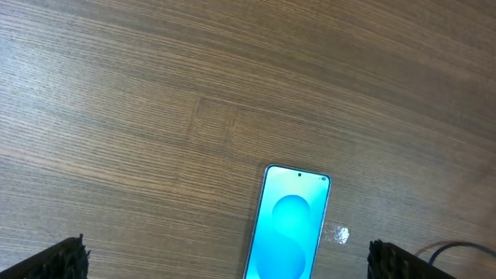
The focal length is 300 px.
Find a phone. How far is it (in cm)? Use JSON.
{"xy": [296, 188], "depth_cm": 30.1}
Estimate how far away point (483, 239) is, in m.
0.360
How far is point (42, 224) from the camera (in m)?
0.266
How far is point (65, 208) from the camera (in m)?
0.269
